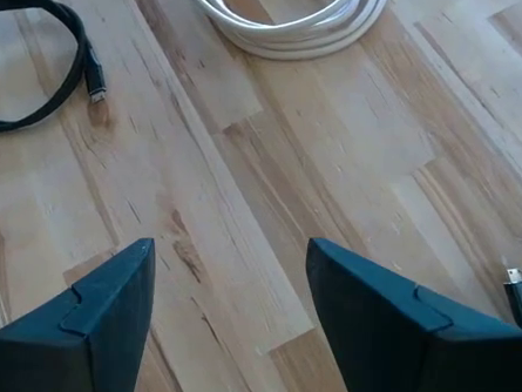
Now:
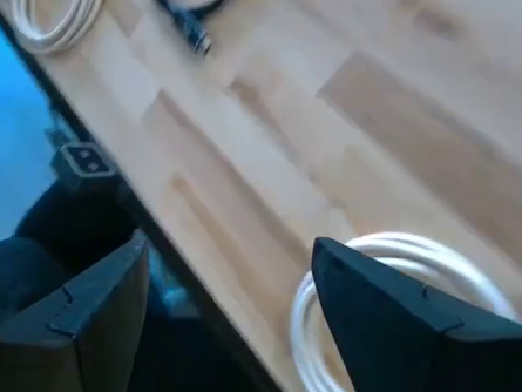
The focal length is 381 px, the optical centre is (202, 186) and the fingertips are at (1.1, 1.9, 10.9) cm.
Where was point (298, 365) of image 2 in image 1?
out of view
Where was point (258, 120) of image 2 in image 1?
out of view
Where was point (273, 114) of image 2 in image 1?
[9, 275]
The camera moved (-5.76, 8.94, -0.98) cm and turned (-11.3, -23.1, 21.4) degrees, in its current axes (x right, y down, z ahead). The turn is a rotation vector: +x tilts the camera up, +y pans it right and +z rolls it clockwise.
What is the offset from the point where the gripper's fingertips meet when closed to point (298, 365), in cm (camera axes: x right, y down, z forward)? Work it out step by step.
Same point in image 1: out of view, so can't triangulate
Depth ≈ 29.5 cm
Right of the camera ≈ 7.5 cm
Down from the camera ≈ 14.0 cm
From the fingertips = (right, down, depth) − fingertips = (7.5, 14.0, 29.5) − (1.1, 1.9, 10.9) = (6.4, 12.1, 18.6) cm
Between the fingers? no
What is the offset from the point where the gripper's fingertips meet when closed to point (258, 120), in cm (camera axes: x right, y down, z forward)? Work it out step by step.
Same point in image 1: out of view, so can't triangulate
Depth ≈ 31.7 cm
Right of the camera = (x − centre x) × depth ÷ focal length = (258 − 202) × 31.7 ÷ 381 = 4.7 cm
Down from the camera = (y − centre y) × depth ÷ focal length = (120 − 186) × 31.7 ÷ 381 = -5.5 cm
From the fingertips = (right, down, depth) − fingertips = (4.7, -5.5, 31.7) − (1.1, 1.9, 10.9) = (3.6, -7.4, 20.8) cm
Between the fingers? no
